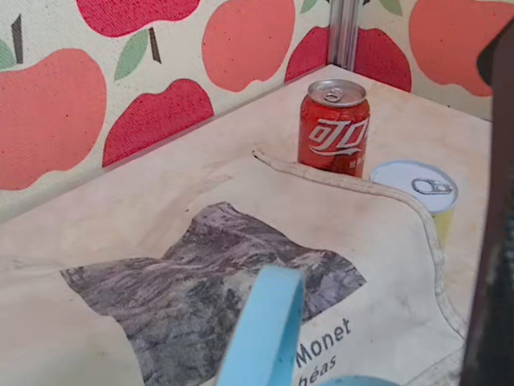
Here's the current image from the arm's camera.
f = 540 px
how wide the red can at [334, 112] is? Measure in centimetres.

6.0 cm

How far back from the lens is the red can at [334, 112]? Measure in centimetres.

49.0 cm

